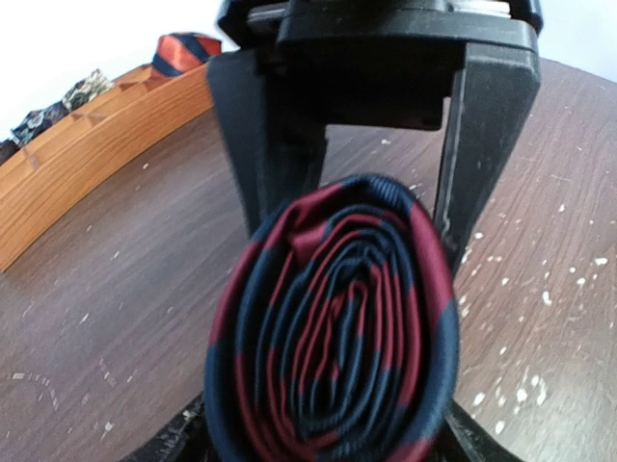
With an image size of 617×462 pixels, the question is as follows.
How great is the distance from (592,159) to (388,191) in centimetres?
21.4

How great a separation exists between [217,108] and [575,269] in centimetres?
16.6

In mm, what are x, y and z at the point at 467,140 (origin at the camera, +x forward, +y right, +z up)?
(68, 35, 23)

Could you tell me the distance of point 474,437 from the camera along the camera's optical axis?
0.201 ft

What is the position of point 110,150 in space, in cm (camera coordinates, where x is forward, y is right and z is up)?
(25.3, -19.4, 8.4)

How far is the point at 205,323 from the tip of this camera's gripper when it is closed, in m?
0.068

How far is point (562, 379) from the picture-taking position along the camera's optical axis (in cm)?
9.1

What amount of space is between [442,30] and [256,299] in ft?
0.259

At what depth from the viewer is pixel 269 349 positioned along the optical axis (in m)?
0.069

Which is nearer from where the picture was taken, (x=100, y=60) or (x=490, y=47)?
(x=490, y=47)

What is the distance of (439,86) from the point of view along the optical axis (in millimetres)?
86

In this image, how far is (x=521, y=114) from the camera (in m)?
0.061

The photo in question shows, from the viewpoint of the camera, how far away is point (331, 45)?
76mm

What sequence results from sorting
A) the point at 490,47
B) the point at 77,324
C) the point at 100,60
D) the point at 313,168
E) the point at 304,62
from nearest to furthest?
the point at 490,47, the point at 304,62, the point at 313,168, the point at 77,324, the point at 100,60

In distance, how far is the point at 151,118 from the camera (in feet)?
0.907

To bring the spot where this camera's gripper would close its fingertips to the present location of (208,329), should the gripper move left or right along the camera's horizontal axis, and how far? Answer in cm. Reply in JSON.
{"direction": "left", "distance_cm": 4.9}

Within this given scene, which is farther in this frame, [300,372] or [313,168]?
[313,168]

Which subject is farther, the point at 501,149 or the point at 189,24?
the point at 189,24

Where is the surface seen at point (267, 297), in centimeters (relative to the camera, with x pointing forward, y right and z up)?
(7.5, -1.2, -1.4)

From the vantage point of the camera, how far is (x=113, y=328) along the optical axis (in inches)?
5.51

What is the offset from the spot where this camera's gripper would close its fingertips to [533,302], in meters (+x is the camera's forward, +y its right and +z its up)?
(0.023, 0.091, 0.026)

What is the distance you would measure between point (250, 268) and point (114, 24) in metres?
0.581

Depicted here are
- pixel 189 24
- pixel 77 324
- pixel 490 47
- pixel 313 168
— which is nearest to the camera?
pixel 490 47

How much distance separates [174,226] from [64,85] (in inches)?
17.60

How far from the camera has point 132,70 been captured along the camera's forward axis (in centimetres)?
44.9

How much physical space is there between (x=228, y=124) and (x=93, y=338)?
134 mm

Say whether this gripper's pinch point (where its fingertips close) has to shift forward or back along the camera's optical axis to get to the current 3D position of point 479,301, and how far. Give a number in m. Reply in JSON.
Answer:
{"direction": "forward", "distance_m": 0.029}
